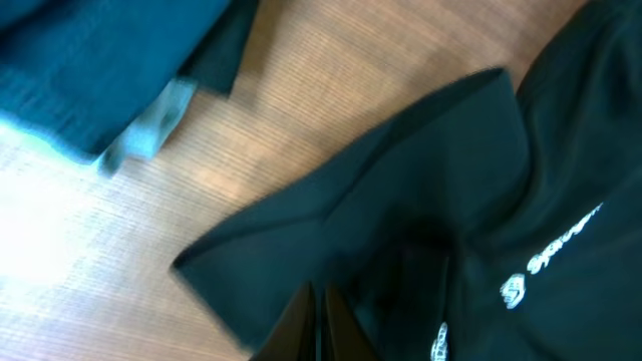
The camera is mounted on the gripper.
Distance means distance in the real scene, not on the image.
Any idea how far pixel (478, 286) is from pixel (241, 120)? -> around 180 millimetres
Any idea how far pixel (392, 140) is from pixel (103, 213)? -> around 153 millimetres
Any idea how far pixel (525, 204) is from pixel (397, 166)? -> around 88 millimetres
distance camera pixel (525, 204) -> around 200 millimetres
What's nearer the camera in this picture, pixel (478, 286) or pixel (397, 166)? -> pixel (397, 166)
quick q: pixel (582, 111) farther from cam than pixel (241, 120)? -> yes
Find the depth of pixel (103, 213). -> around 161 millimetres
